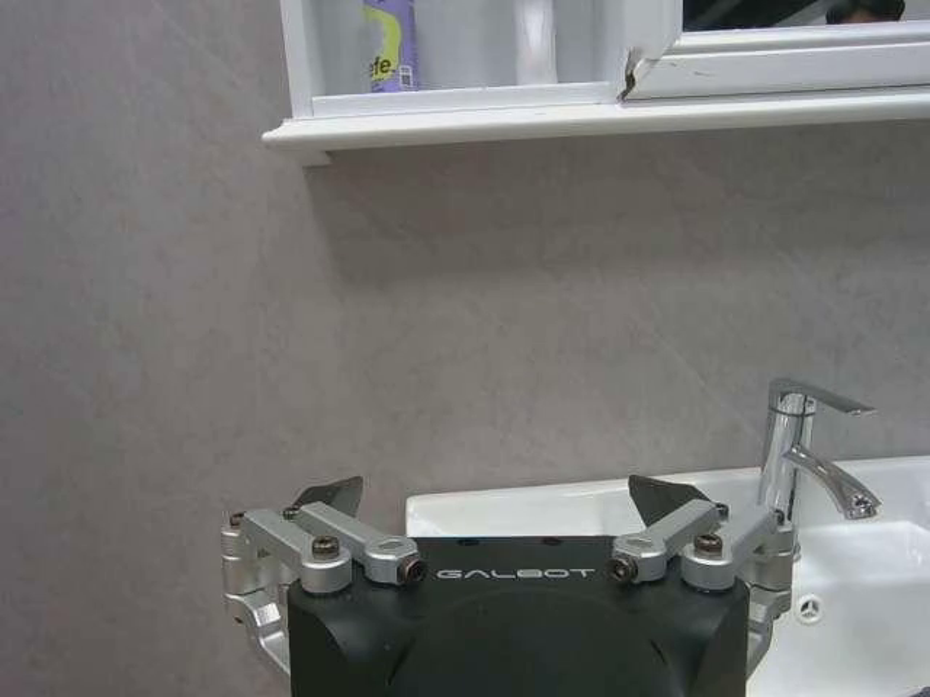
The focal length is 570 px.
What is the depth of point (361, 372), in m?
0.62
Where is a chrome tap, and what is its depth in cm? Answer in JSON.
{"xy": [792, 400], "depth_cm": 55.4}
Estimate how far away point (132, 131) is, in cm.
56.6
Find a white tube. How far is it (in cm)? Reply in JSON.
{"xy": [531, 39], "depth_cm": 49.5}
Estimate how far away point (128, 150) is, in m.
0.57
